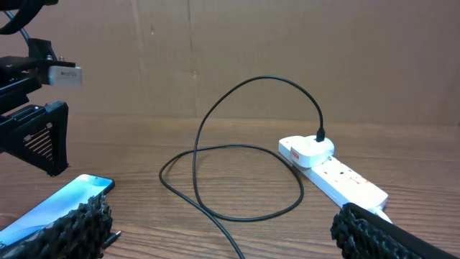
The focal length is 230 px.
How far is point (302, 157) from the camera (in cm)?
37.8
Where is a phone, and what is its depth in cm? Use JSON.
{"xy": [87, 185], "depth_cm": 38.2}
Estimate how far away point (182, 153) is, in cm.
47.6
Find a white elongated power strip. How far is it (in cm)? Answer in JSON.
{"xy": [346, 186], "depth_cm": 33.4}
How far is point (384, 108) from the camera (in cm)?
57.6
